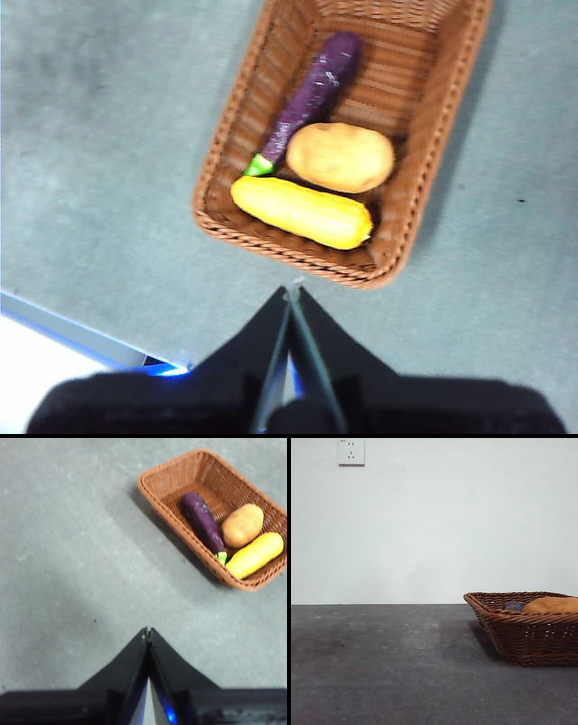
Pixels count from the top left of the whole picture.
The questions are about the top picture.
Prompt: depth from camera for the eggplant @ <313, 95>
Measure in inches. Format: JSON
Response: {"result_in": 14.5}

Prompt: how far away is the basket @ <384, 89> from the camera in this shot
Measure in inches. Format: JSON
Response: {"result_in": 16.0}

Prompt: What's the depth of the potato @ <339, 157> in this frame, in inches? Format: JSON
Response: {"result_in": 13.3}

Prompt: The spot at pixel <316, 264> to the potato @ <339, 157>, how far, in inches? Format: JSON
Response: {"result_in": 3.6}

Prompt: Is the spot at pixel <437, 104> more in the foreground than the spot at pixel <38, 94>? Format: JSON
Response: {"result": true}

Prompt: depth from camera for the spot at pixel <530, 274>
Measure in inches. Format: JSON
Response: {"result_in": 14.4}

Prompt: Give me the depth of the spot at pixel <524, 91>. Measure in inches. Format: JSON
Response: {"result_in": 15.4}

